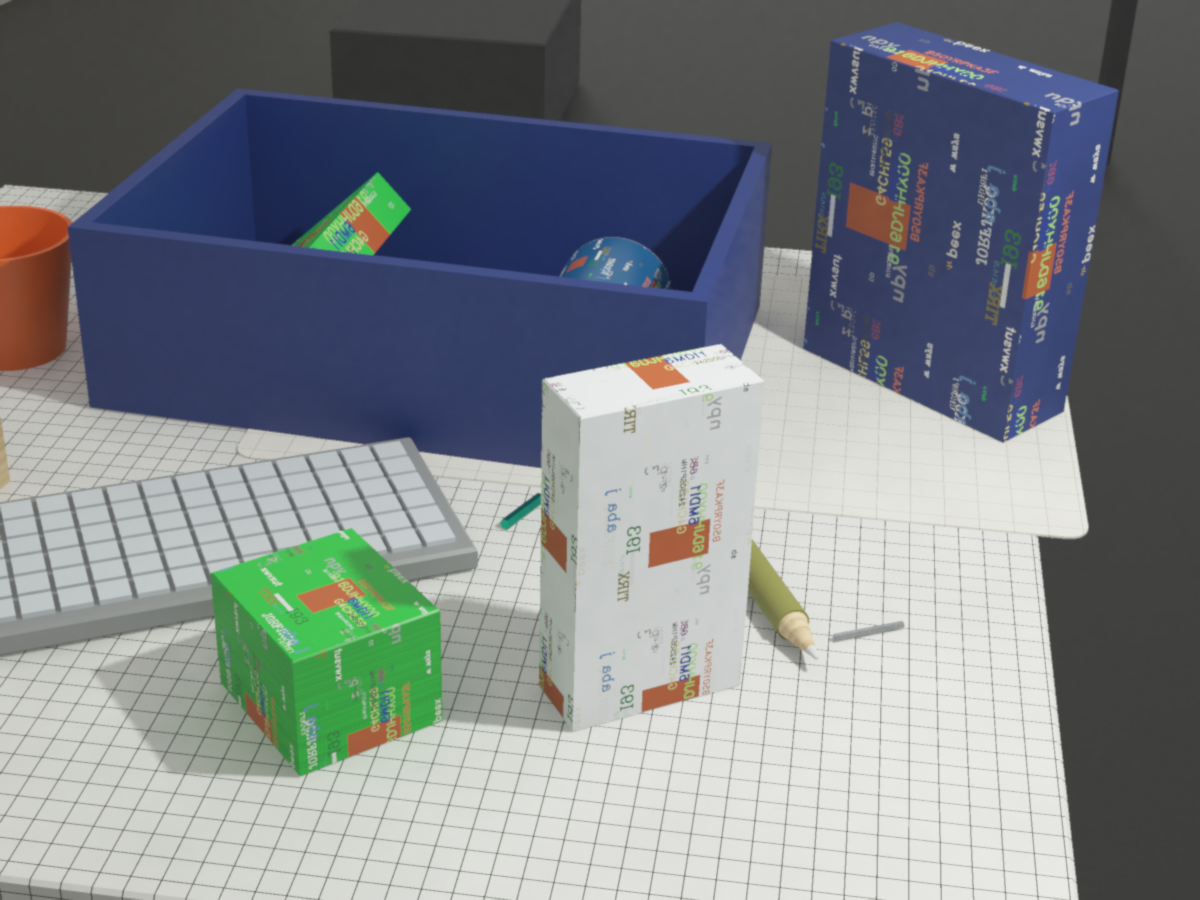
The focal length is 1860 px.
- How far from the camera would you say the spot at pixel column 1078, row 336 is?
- 3.04 metres
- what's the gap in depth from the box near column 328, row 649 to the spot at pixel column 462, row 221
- 0.48 metres
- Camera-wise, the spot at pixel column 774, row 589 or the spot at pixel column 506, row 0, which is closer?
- The spot at pixel column 774, row 589
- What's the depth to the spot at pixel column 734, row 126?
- 3.88 metres
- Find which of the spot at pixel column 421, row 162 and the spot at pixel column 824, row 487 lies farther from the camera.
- The spot at pixel column 421, row 162
